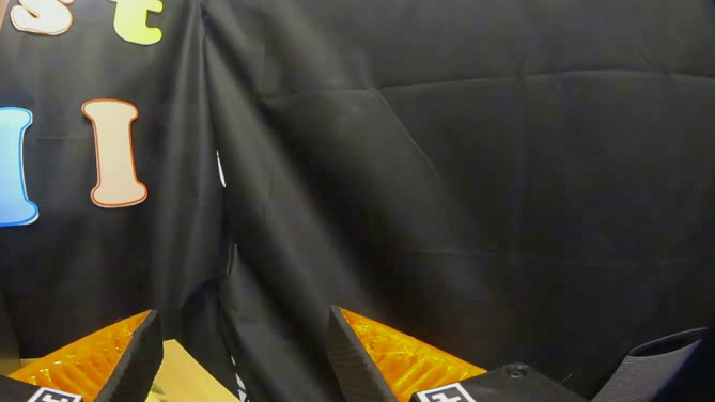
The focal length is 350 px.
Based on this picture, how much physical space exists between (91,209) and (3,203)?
23.4 centimetres

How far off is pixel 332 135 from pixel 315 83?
152mm

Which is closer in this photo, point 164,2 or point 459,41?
point 459,41

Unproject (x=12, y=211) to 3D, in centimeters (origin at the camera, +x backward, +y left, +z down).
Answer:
(-42.5, 68.4, 4.6)

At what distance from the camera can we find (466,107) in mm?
629

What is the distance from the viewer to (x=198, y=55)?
3.084ft

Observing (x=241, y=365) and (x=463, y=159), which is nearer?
(x=463, y=159)

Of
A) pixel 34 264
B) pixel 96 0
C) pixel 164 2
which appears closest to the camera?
pixel 34 264

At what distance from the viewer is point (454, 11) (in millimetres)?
601

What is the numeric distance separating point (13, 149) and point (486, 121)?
0.97 meters

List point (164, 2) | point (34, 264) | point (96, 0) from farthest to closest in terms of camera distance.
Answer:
1. point (164, 2)
2. point (96, 0)
3. point (34, 264)

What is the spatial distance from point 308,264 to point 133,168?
54.4 cm

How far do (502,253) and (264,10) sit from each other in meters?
0.94

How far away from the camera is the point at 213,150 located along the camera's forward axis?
3.151 ft

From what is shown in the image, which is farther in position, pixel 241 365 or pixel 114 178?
pixel 241 365

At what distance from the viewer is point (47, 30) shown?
1.556ft

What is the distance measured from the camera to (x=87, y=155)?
615 millimetres

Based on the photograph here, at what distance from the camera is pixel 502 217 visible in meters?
0.62

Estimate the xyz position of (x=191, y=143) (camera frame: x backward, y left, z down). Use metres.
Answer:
(-0.907, 0.486, -0.192)

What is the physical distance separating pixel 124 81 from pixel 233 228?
59.4 centimetres

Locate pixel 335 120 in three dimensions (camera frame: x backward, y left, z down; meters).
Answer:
(-0.748, 0.045, -0.204)

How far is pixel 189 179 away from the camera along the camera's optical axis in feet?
2.95

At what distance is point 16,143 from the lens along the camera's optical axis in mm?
429
